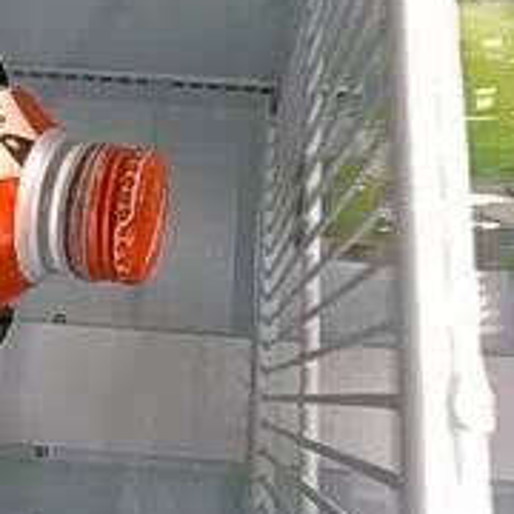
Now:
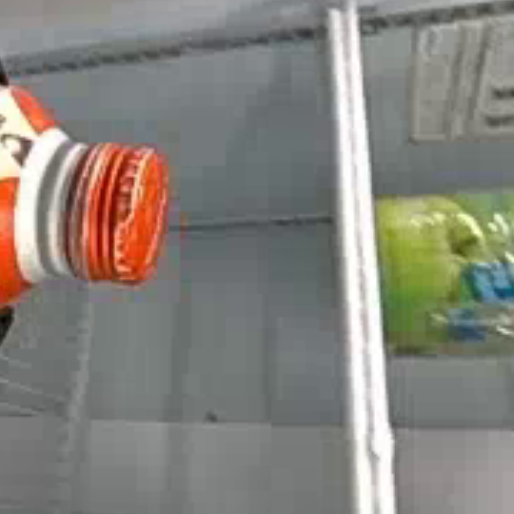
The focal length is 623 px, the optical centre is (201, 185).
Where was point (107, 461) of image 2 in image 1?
out of view
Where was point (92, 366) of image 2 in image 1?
out of view
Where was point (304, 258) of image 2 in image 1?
[195, 135]
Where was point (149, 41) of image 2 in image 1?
out of view
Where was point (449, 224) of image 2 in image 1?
out of view
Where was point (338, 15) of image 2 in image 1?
out of view
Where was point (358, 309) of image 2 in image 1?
[430, 155]
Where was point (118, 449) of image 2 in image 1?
out of view
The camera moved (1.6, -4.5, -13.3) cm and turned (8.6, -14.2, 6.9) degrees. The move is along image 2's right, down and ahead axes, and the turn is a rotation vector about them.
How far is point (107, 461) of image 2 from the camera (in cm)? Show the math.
Match in image 1: out of view, so can't triangulate
Depth by eye ~ 58.3 cm
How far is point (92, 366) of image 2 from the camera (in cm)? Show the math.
Match in image 1: out of view, so can't triangulate
Depth by eye ~ 63.5 cm
